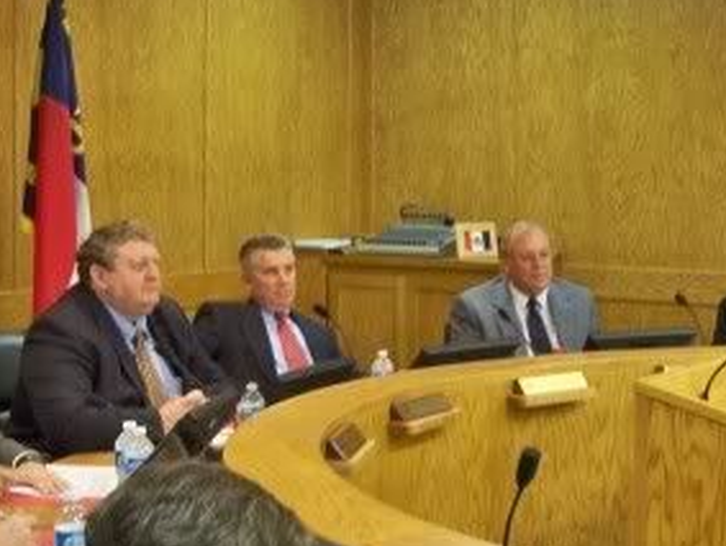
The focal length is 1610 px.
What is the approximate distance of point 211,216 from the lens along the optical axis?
7.08 m

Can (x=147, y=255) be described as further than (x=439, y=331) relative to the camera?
No

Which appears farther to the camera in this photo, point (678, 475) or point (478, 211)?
point (478, 211)

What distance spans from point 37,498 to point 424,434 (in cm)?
97

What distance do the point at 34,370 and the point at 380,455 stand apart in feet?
3.35

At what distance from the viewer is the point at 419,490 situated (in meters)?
3.96

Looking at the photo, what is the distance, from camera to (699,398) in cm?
379

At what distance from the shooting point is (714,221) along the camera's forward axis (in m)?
7.22

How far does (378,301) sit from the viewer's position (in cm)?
723

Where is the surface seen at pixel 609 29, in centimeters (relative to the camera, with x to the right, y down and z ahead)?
(114, -112, 744)

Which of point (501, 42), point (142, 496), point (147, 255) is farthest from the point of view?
point (501, 42)

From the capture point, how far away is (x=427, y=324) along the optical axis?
23.4ft

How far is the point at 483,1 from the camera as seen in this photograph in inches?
305

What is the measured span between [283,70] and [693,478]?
4180 mm

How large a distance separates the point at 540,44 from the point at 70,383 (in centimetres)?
398

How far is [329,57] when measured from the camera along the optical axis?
25.7 ft

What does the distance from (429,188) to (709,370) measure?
383 centimetres

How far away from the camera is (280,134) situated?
751 centimetres

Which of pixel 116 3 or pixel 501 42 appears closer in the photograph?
pixel 116 3

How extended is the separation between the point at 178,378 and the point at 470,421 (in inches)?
41.7

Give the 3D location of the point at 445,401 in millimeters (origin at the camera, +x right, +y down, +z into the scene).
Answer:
(204, 318, 3984)

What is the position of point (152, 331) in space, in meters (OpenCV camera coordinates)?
(-0.63, 0.18, 4.84)

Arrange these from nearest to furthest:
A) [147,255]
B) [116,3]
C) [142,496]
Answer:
[142,496] → [147,255] → [116,3]
